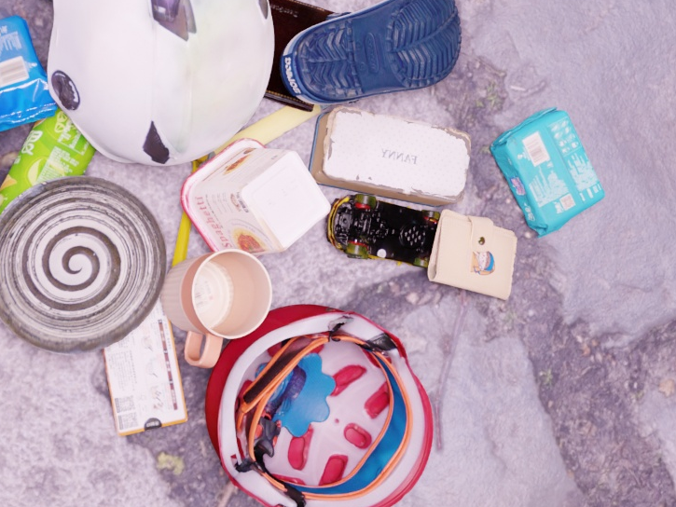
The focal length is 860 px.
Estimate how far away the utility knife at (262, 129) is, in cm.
95.1
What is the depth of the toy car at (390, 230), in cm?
95.7
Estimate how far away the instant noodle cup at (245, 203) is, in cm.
87.6
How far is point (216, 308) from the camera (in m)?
0.808
